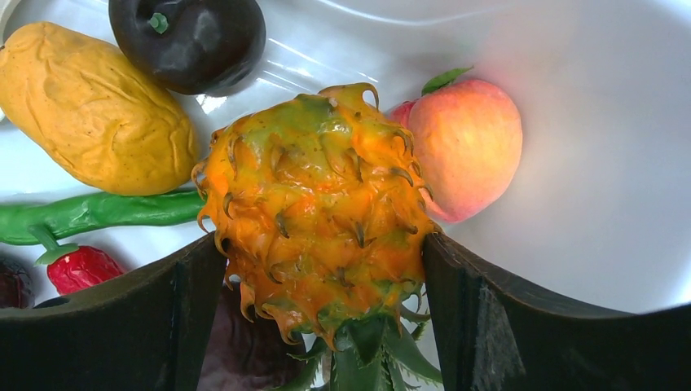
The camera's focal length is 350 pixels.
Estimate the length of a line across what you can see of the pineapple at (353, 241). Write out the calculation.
Actual size ≈ 8.0 cm
Edge pixels: (226, 272), (433, 222)
Size in the image = √((433 − 226)² + (272 − 222)²) = 213 px
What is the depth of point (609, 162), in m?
0.148
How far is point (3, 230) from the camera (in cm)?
18.2
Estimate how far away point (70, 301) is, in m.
0.075
